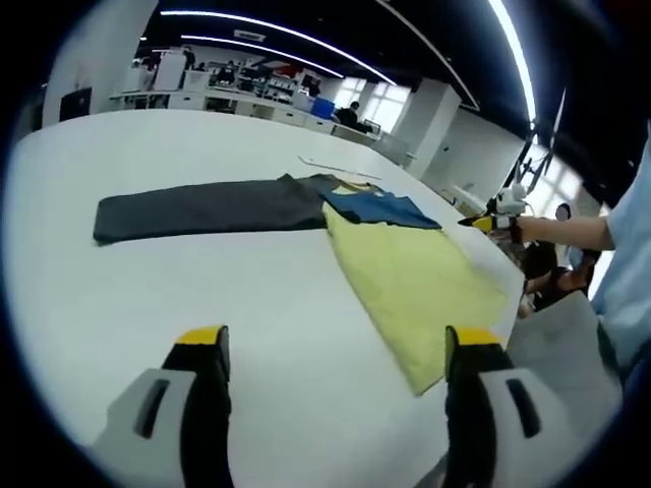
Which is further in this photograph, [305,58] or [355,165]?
[305,58]

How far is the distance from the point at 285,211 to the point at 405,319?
206 millimetres

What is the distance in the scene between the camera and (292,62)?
5.101 meters

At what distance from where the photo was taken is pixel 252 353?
128 millimetres

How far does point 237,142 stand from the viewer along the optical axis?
0.470 metres

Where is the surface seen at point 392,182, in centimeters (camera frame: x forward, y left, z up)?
(70.8, -19.5, 19.5)

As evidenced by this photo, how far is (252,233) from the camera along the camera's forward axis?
0.759 feet

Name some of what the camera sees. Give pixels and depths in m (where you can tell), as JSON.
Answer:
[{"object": "thin pale strip", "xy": [336, 168], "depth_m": 0.574}, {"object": "pale yellow template sheet", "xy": [417, 280], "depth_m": 0.275}, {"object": "long dark grey cloth", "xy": [204, 207], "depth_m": 0.228}, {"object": "white table", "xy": [153, 294]}, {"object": "blue garment", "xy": [378, 207], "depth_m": 0.420}]

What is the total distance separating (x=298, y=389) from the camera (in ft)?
0.387

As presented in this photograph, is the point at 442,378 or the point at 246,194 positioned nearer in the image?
the point at 442,378

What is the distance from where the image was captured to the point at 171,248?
0.162 meters

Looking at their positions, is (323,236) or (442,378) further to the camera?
(323,236)

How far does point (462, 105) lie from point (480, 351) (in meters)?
5.878

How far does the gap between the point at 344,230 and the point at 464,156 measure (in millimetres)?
5241

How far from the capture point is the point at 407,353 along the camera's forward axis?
17.4 centimetres

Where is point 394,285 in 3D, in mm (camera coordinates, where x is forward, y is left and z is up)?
(249, -71, -56)

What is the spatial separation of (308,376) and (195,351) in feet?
0.286

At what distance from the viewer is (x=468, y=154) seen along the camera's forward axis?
4.044 metres
